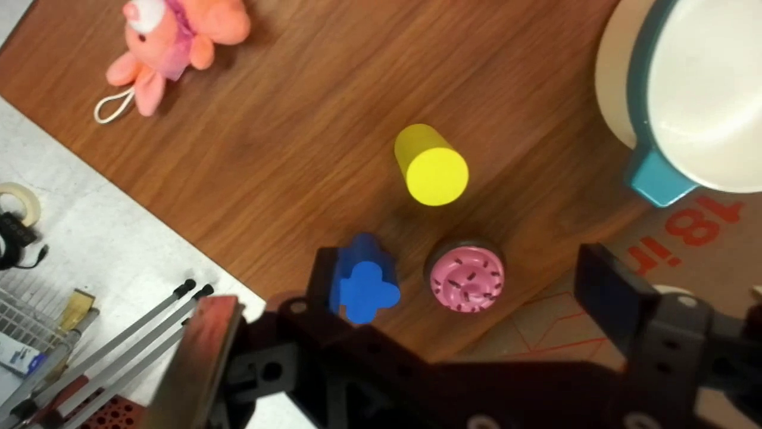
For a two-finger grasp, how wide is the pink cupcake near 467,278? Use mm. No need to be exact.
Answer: roughly 46 millimetres
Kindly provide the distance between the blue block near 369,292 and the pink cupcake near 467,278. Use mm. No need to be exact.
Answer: roughly 57 millimetres
